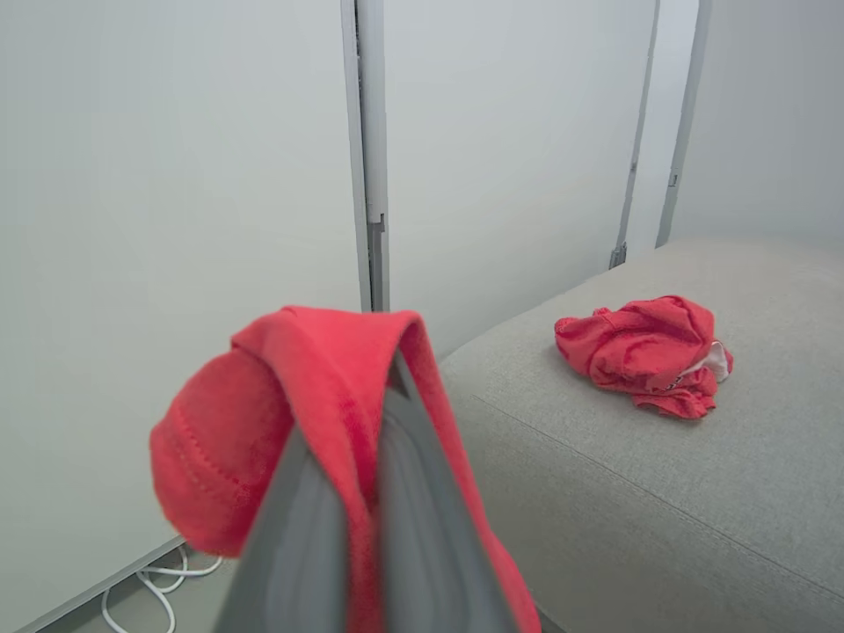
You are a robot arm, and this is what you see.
Input: Edge to edge, how wide is the red garment located at (641, 352)? Answer in cm.
Output: Best guess: 15.8 centimeters.
Input: Measure the straight-line distance from the seat located at (732, 476) to the red garment located at (641, 352). Answer in cm.
Output: About 13.5 centimeters apart.
Input: Between the red garment located at (641, 352) and the seat located at (732, 476), which is at greater depth?
Output: The red garment lies farther out.
